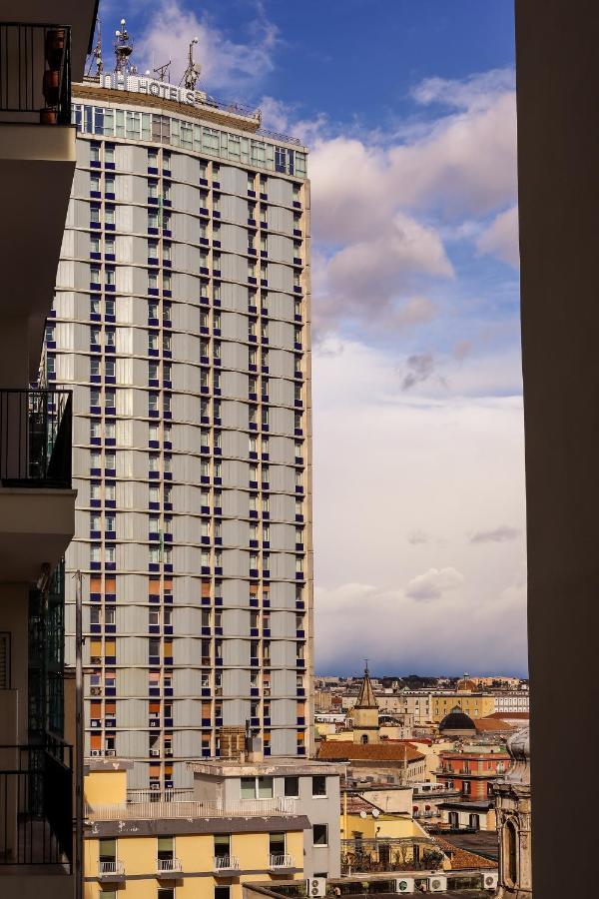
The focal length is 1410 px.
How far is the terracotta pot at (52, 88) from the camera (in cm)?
1005.5
